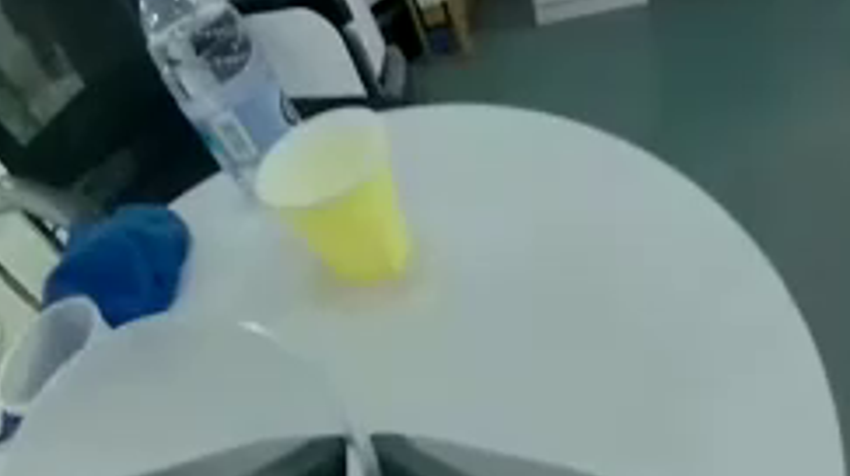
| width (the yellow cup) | 5.9 cm |
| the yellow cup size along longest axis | 9.0 cm |
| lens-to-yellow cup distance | 24.8 cm |
